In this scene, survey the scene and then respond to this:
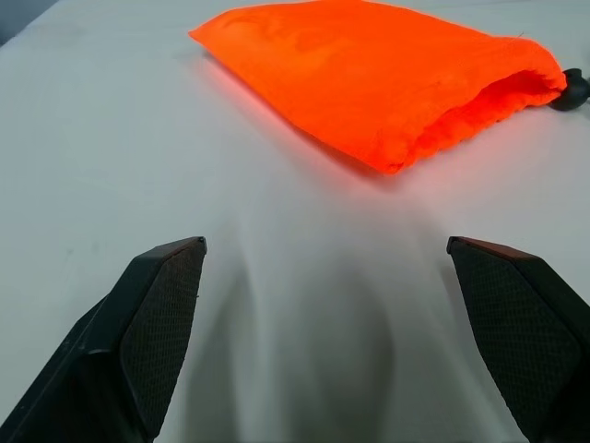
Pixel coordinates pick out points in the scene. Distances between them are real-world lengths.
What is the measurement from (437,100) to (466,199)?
0.140 feet

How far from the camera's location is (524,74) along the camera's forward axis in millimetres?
172

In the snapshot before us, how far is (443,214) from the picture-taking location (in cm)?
14.6

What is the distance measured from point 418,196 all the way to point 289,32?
0.131 m

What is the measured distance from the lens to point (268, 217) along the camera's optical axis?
151mm

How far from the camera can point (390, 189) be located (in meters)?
0.157

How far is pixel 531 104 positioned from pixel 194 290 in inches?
7.45

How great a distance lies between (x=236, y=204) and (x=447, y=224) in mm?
87

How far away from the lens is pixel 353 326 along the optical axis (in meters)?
0.115

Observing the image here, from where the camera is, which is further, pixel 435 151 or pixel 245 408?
pixel 435 151

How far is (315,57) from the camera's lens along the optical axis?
194mm

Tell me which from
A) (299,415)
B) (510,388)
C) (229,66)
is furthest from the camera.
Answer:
(229,66)

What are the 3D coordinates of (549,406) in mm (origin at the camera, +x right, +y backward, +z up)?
(44, -62, -32)

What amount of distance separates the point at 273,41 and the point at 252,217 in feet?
0.401

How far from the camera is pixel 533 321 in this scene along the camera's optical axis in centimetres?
6.7

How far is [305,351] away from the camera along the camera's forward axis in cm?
11.2

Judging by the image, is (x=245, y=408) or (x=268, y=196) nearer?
(x=245, y=408)

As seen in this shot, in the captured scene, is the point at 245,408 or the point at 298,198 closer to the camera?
the point at 245,408

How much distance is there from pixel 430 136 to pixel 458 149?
23 millimetres

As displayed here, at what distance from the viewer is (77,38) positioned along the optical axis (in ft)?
1.028

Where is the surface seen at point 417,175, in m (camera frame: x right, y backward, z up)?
(0.055, -0.162, 0.021)

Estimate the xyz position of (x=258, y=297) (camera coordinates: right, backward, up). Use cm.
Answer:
(-1.2, -12.6, -2.6)

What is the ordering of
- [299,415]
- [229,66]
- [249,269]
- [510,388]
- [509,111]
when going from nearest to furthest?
1. [510,388]
2. [299,415]
3. [249,269]
4. [509,111]
5. [229,66]
